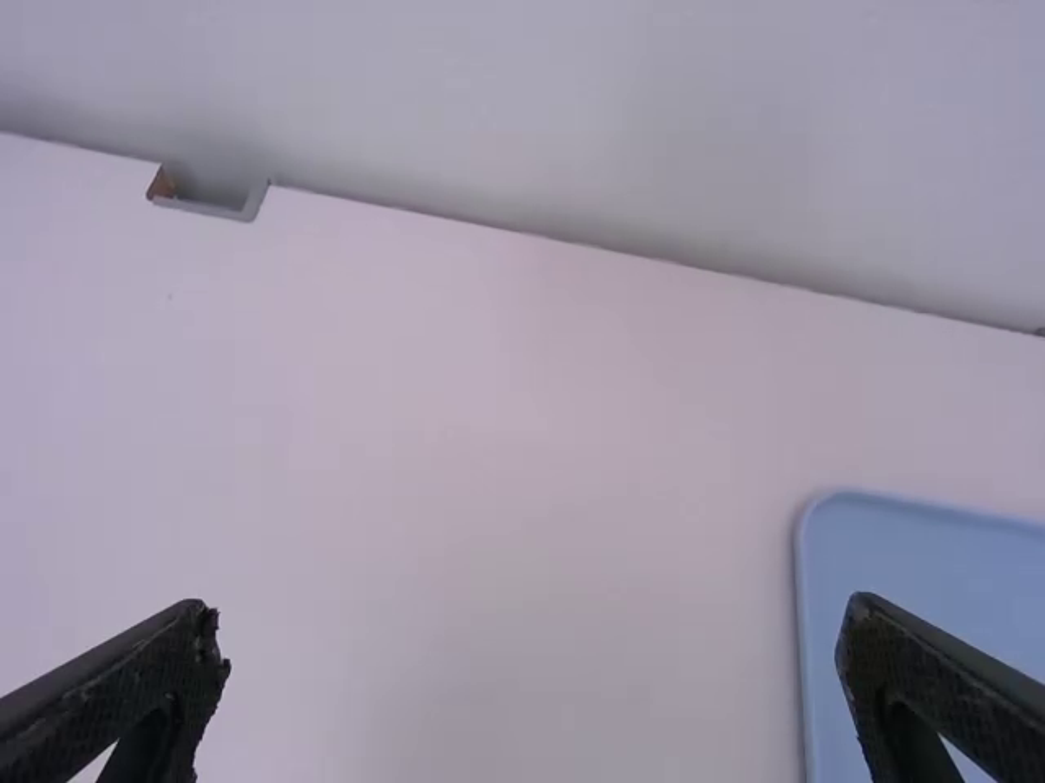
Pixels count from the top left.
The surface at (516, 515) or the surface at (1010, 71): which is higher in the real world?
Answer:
the surface at (1010, 71)
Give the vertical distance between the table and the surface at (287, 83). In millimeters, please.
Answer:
55 mm
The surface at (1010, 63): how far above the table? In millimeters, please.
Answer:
153 mm
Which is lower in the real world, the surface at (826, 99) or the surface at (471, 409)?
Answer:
the surface at (471, 409)
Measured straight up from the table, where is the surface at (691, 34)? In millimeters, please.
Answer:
132 mm
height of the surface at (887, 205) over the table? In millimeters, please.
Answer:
60 mm
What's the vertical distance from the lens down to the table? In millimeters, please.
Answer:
315 mm
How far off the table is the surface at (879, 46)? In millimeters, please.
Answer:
146 mm
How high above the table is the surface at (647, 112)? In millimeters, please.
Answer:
85 mm
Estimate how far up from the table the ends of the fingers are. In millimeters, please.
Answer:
216 mm
